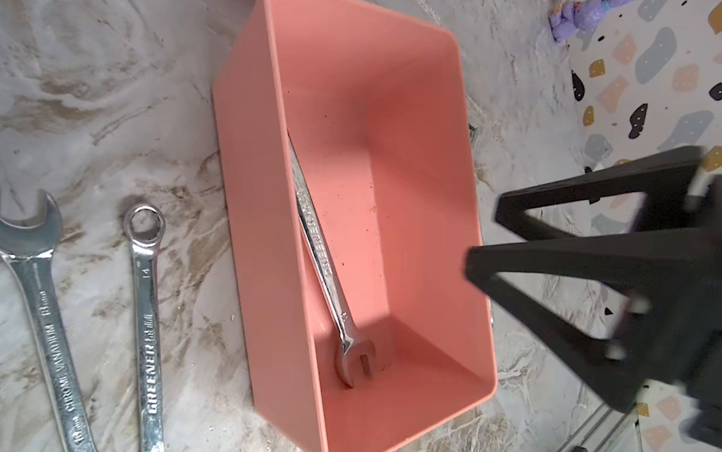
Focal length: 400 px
Does point [405, 92] or point [709, 78] sit farther from the camera? Answer in a sentence.
=> Point [709, 78] is further away.
depth of point [87, 450]
Measure in centimetres. Tell me briefly.
=> Around 17.2 centimetres.
Checking: how far is point [509, 88] from point [598, 66] (centimetres)? Tell me briefly.
=> Close to 25.7 centimetres.
Which one is more distant from the lens: point [509, 88] or point [653, 303]? Answer in a sentence.
=> I'd go with point [509, 88].
Depth comparison between point [598, 66] and point [394, 55]: which is farther? Answer in a sentence.
=> Point [598, 66] is further away.
